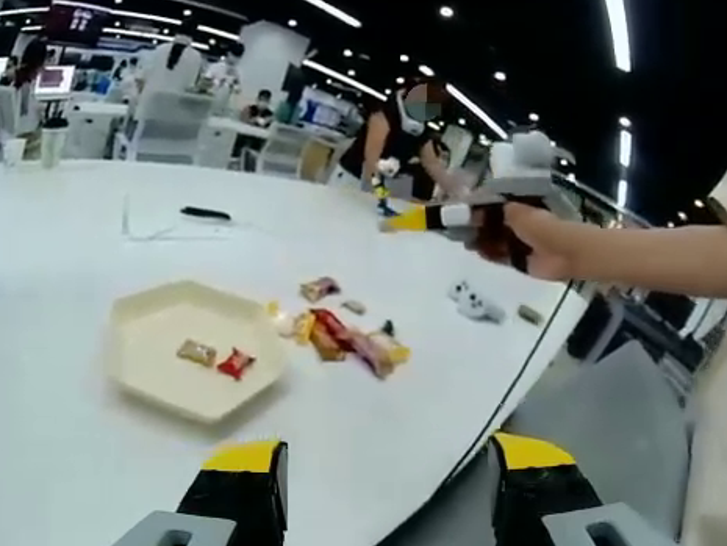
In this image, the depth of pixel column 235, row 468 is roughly 0.3 ft.
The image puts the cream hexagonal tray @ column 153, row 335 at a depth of 1.0 ft.
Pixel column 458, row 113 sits 16.2 ft from the camera.
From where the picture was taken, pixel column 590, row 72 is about 8.9 ft away.
